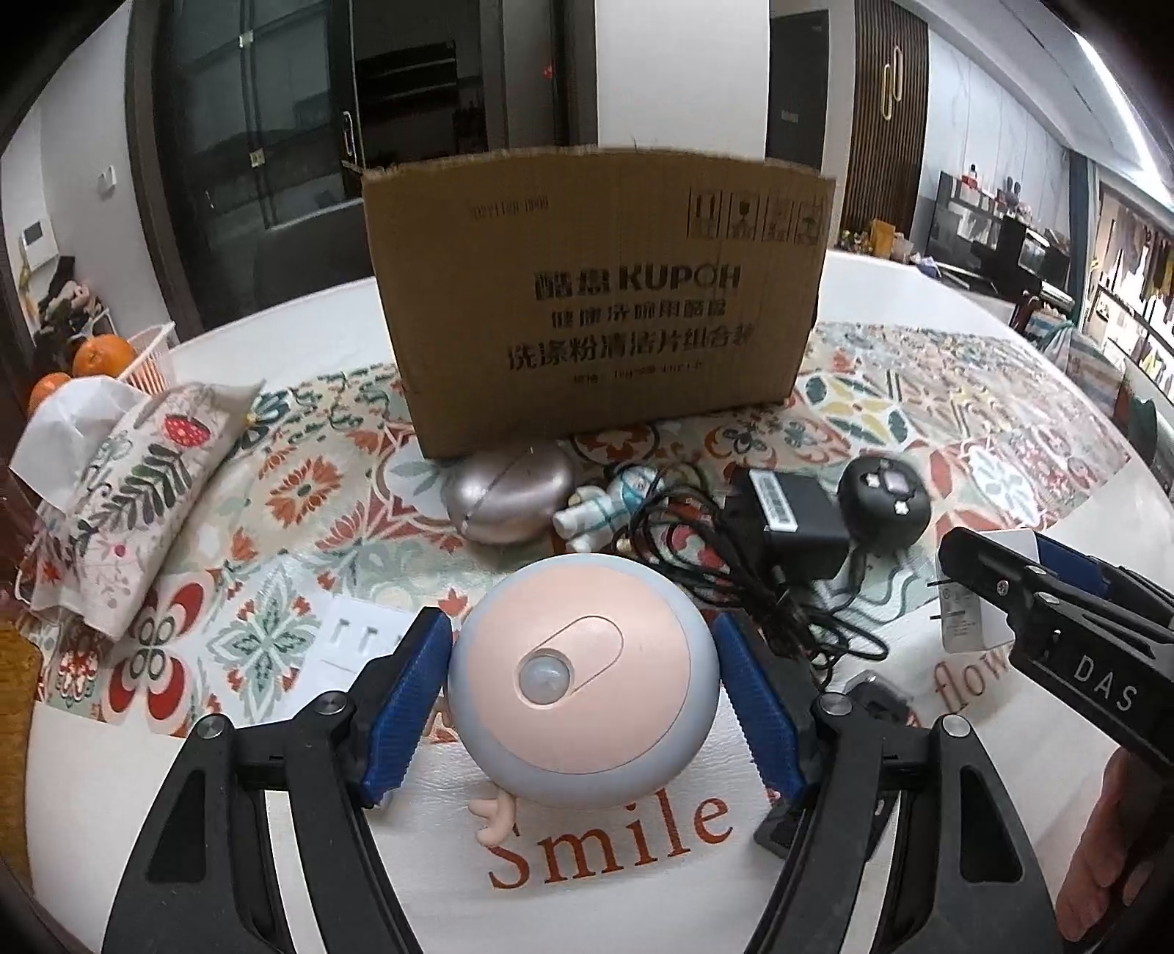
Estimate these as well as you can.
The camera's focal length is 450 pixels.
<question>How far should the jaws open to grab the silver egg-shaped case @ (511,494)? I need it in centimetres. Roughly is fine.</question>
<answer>6 cm</answer>
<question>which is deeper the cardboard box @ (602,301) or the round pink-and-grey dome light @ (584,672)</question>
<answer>the cardboard box</answer>
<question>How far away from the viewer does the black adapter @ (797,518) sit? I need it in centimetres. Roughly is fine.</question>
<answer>16 cm</answer>
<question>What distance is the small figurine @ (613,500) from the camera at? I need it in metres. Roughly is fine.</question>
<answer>0.19 m</answer>
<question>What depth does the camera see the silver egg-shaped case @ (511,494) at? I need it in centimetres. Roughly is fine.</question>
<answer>19 cm</answer>
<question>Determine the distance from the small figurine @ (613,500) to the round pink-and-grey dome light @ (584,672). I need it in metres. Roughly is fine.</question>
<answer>0.10 m</answer>
